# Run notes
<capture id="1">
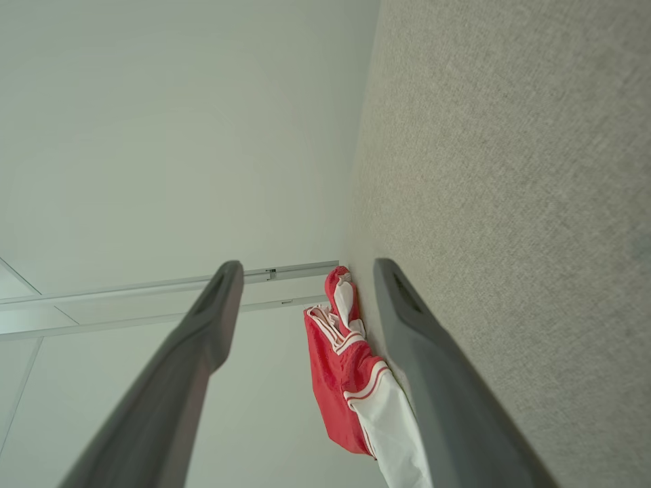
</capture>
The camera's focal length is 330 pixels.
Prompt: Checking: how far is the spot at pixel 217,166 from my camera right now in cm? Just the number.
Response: 80.7

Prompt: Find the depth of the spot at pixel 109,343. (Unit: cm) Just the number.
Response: 98.9

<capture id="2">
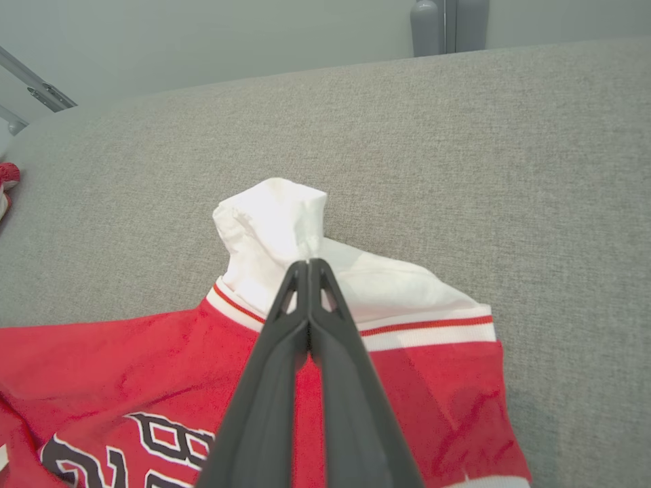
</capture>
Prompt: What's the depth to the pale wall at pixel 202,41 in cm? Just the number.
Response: 62.2

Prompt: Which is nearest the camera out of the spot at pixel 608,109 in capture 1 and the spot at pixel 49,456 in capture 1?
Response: spot at pixel 608,109 in capture 1

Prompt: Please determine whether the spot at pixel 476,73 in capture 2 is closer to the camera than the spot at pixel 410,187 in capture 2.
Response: Nope

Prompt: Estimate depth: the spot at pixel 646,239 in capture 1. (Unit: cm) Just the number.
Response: 12.3

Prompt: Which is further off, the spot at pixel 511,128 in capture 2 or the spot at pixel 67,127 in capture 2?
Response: spot at pixel 67,127 in capture 2

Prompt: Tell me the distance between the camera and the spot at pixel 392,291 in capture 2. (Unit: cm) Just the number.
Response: 16.5

